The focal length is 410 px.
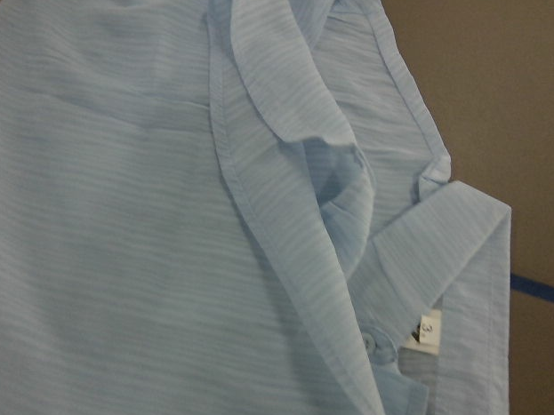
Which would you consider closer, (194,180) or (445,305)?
(445,305)

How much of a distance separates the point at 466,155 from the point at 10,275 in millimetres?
301

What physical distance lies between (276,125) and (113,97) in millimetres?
117

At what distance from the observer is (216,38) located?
1.021 ft

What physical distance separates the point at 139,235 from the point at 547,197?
26.9cm

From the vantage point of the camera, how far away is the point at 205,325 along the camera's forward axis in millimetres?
235

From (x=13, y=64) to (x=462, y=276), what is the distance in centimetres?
34.1

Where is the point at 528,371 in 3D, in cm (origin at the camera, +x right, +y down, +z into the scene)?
(14.4, 9.5, 23.5)

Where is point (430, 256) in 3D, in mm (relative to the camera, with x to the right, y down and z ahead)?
(95, 30, 253)

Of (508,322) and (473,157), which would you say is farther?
(473,157)

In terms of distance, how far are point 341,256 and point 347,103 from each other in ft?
0.380

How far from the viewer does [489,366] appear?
0.233 metres

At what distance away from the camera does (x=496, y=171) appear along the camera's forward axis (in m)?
0.282

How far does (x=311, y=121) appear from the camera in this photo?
11.08 inches

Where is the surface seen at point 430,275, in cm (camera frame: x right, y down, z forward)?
(9.3, 4.1, 24.9)

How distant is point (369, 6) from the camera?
0.332 metres

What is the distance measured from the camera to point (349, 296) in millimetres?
242

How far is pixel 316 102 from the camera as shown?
0.945ft

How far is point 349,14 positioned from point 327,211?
172mm

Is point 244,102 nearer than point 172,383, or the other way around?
point 172,383

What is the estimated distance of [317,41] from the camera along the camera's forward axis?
12.56 inches

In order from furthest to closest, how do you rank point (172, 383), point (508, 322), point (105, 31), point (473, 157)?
point (105, 31), point (473, 157), point (508, 322), point (172, 383)

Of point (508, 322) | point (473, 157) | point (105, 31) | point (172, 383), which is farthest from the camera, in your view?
point (105, 31)
